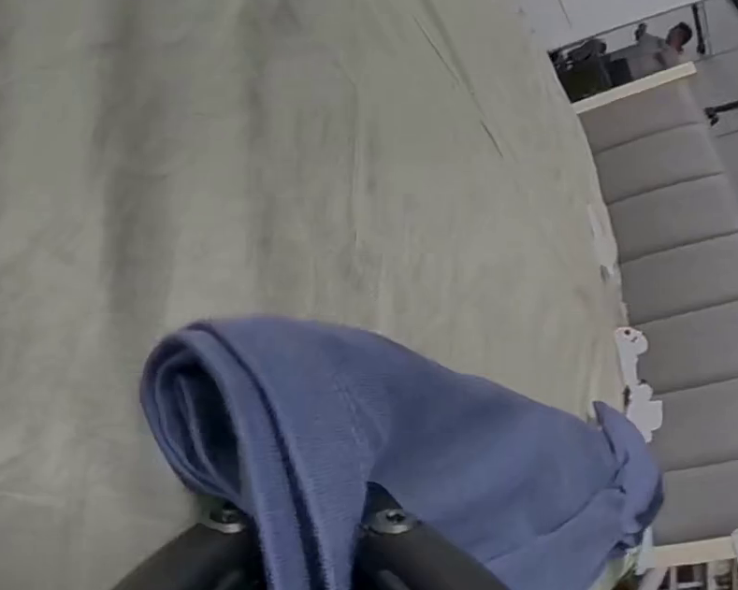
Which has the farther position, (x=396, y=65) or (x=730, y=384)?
(x=730, y=384)

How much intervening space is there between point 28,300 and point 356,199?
0.14 metres

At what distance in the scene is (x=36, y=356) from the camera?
0.09m

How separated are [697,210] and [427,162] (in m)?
1.08

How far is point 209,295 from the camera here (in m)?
0.14

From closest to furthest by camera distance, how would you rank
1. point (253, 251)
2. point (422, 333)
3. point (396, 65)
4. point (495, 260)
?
1. point (253, 251)
2. point (422, 333)
3. point (396, 65)
4. point (495, 260)

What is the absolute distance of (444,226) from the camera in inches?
11.70

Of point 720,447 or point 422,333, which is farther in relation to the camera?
point 720,447

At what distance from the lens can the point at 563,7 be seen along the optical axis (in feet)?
9.67

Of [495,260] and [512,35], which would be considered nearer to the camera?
[495,260]

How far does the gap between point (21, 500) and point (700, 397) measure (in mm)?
1157

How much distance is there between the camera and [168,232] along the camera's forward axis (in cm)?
12.9

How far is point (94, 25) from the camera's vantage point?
115mm

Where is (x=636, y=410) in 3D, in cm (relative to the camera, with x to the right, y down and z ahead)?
(48.9, 21.3, 89.0)

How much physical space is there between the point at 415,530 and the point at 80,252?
9.0cm

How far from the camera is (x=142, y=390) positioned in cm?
11.1

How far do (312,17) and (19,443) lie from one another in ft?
0.70

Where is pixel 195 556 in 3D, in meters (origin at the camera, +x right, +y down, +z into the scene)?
(-0.028, 0.044, 0.079)

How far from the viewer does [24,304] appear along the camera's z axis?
3.60 inches

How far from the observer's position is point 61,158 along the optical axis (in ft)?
0.34

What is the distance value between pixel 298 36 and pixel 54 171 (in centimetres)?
13.9

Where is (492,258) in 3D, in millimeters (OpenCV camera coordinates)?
(86, -25, 364)

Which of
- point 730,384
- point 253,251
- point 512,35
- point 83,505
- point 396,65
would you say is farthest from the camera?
point 730,384
